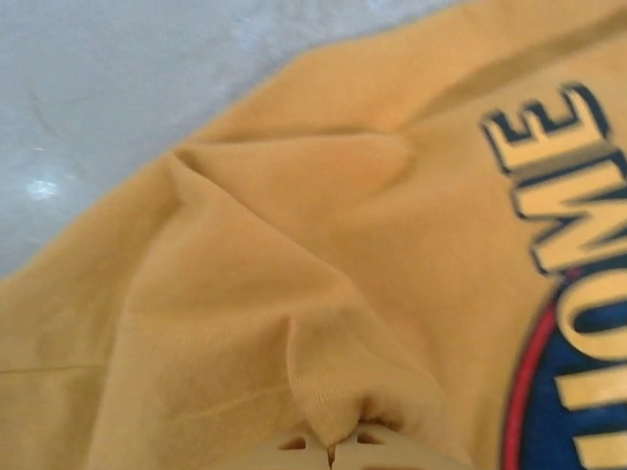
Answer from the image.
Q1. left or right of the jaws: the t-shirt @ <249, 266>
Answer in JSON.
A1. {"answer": "left"}

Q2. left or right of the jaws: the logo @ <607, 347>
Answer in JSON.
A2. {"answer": "right"}

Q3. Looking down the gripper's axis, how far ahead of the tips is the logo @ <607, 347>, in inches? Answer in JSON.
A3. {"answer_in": 0.4}

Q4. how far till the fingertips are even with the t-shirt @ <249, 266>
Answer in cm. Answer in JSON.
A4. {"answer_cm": 2.4}

